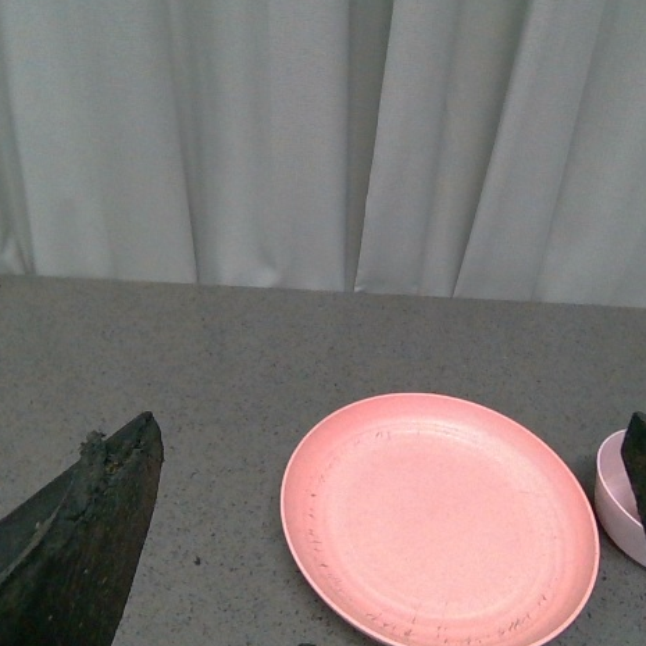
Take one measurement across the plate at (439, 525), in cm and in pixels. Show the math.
Actual span: about 22.2 cm
Edges: (284, 523), (595, 523)
Span in the image = 595 - 284 = 311 px
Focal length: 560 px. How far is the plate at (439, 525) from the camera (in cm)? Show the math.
Distance = focal length * actual span / span in the image = 560 * 22.2 / 311 = 40.0 cm
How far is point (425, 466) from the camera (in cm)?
45.6
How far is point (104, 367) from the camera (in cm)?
56.0
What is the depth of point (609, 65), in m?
0.57
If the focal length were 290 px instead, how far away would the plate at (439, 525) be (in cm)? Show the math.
Distance = focal length * actual span / span in the image = 290 * 22.2 / 311 = 20.7 cm
